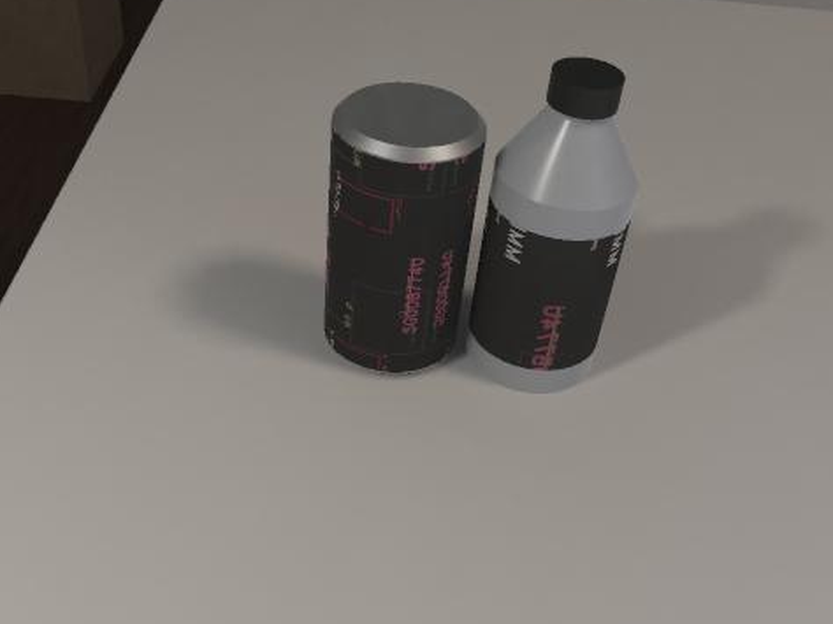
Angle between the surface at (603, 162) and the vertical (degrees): 33 deg
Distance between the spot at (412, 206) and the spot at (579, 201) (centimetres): 7 cm
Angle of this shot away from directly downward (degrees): 52 deg
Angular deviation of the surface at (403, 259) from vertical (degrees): 0 deg
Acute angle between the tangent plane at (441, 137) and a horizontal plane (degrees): 2 deg
